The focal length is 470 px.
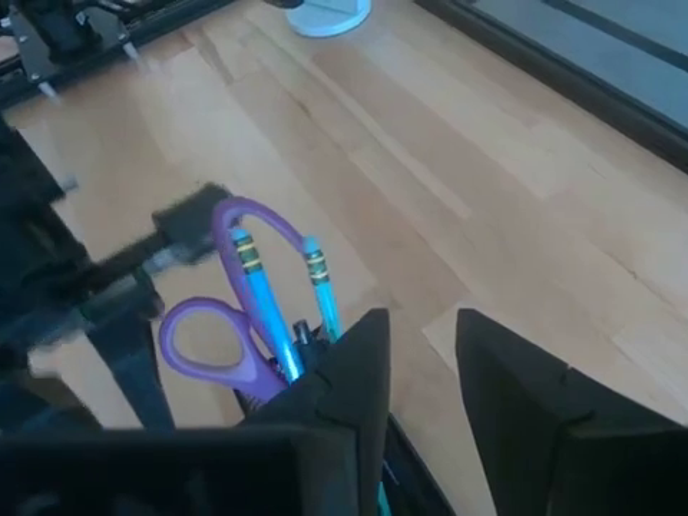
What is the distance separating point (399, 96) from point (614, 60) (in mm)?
1575

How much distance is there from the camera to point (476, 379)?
0.087 m

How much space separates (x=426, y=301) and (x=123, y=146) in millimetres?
361

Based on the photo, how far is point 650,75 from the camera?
1522mm

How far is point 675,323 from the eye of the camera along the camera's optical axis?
28.0cm

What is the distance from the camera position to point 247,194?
1.384 ft

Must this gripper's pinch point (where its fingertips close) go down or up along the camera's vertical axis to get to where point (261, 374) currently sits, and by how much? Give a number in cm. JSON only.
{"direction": "down", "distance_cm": 3.3}

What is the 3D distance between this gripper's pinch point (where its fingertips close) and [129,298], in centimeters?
13.5

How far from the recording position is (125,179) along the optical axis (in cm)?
46.6

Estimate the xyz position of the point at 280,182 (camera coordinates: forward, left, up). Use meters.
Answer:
(0.422, 0.056, 0.067)

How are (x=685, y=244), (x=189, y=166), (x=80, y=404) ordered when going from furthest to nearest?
(x=189, y=166) > (x=685, y=244) > (x=80, y=404)

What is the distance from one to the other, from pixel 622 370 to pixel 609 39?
1.856 metres

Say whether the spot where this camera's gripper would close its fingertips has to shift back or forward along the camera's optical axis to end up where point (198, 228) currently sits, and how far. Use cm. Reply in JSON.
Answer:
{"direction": "forward", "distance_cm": 9.6}

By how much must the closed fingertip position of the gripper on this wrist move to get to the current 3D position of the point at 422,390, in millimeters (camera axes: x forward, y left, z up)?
(185, -30, -66)

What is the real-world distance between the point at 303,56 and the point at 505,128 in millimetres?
249

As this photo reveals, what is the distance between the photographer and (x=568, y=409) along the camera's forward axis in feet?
0.196

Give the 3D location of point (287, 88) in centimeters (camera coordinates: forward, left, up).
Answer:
(49.5, 5.9, 17.9)

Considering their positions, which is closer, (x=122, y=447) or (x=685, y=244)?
(x=122, y=447)

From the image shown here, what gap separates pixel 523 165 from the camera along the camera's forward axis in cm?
37.5

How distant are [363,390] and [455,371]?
24.0 centimetres

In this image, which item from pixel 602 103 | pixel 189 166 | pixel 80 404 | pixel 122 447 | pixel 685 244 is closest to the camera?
pixel 122 447

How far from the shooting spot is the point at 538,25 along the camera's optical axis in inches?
70.48

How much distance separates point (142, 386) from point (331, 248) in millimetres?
201

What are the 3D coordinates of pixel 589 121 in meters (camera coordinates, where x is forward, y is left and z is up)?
(0.386, -0.214, 0.119)

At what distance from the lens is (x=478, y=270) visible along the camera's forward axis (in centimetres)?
33.1

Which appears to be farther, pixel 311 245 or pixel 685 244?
pixel 685 244

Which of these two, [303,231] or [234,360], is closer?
[234,360]
